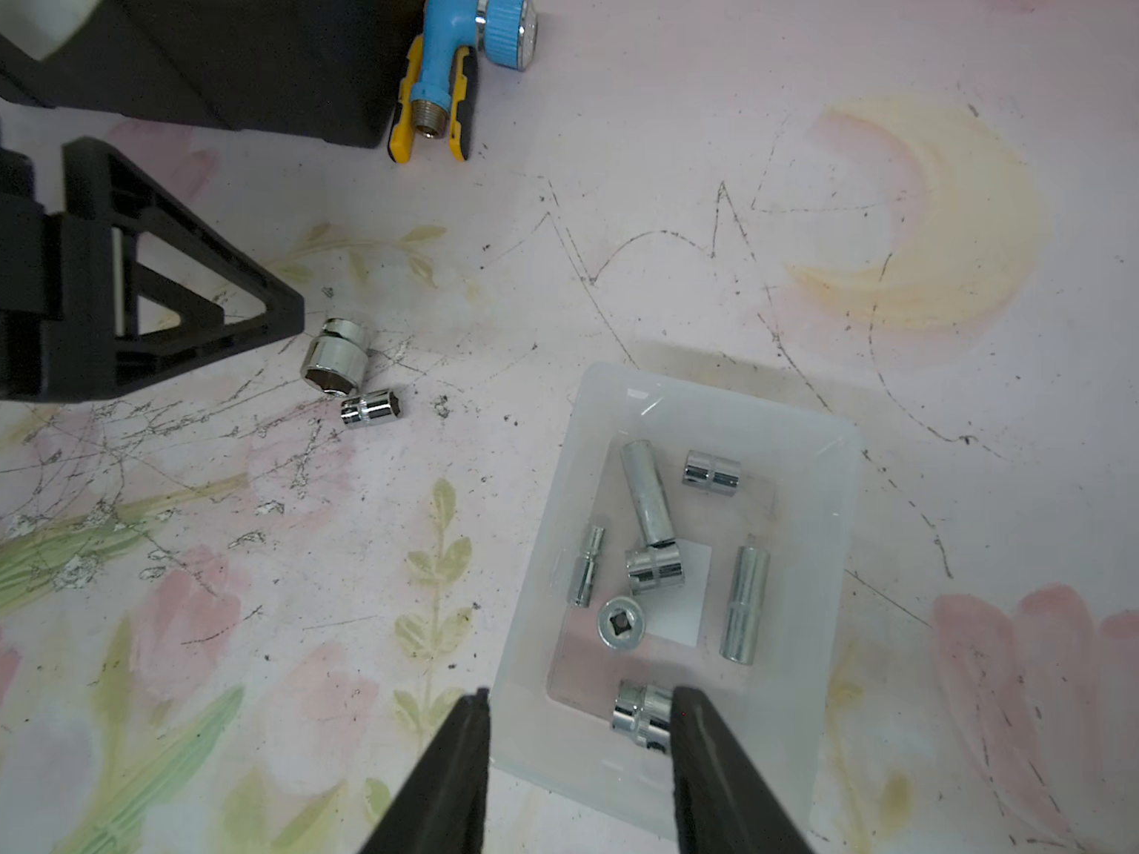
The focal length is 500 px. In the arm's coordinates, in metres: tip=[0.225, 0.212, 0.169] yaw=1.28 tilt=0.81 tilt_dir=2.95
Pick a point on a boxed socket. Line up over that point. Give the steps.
Boxed socket: at (639, 712)
Where the gripper would land: (610, 662)
Offset right in the image ≈ 0.013 m
Offset up in the image ≈ -0.020 m
Image right, in the arm's axes = (cos(yaw), sin(yaw)) = (cos(1.28), sin(1.28)) = (0.287, 0.958)
Image up, in the arm's axes = (-sin(yaw), cos(yaw)) = (-0.958, 0.287)
Move = offset right * image right + offset up * image up = 0.013 * (0.287, 0.958) + (-0.020) * (-0.958, 0.287) = (0.023, 0.007) m
New position = tip + move = (0.225, 0.212) + (0.023, 0.007) = (0.248, 0.219) m
Distance to move = sqrt(0.023^2 + 0.007^2) = 0.024 m
Lined up already (within 0.02 m)? 0.024 >= 0.02, so no
